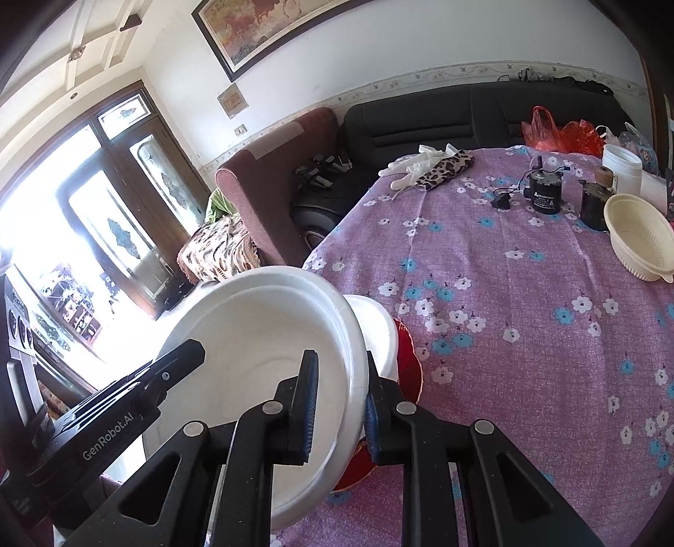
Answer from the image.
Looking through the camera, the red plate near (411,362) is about 203 millimeters away.
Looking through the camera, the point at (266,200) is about 1279 millimeters away.
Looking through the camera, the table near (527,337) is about 204 millimeters away.
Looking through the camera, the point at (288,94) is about 1596 millimeters away.
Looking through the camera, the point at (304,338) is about 168 millimeters away.
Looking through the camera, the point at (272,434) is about 70 millimeters away.
